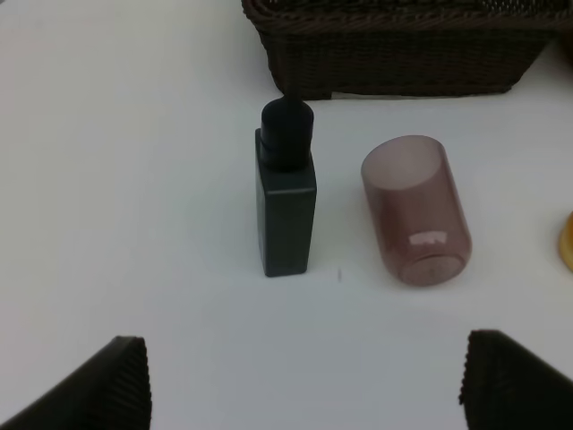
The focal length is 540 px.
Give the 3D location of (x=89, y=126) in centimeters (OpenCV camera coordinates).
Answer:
(-18.3, -7.9, 51.1)

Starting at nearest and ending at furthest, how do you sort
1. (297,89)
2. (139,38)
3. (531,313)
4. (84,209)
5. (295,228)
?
(295,228)
(531,313)
(84,209)
(297,89)
(139,38)

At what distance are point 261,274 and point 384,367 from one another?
11.3 centimetres

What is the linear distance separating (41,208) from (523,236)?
0.394 metres

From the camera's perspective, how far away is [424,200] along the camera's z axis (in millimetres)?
390

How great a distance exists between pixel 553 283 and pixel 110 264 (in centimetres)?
33.8

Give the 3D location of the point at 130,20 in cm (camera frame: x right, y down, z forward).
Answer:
(-17.2, -21.3, 61.1)

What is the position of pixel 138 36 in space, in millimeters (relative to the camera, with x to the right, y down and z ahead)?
(-159, -190, 594)

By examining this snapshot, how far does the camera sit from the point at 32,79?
54.9 centimetres

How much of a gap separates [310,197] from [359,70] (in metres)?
0.213

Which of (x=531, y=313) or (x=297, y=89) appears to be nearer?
(x=531, y=313)

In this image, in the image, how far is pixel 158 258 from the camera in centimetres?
42.4

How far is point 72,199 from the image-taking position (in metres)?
0.458

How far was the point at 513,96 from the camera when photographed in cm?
54.9

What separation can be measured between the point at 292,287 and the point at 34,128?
289 mm

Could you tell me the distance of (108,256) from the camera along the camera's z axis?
42.4 cm

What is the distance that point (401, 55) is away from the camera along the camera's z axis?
19.08 inches

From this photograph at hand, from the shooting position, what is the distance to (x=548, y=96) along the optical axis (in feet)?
1.804

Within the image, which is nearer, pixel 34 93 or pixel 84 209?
pixel 84 209

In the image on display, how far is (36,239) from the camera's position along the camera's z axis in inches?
17.03

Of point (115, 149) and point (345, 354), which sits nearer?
point (345, 354)

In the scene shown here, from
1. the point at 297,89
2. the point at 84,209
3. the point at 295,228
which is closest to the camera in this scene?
the point at 295,228

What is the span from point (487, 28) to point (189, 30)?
0.315 meters
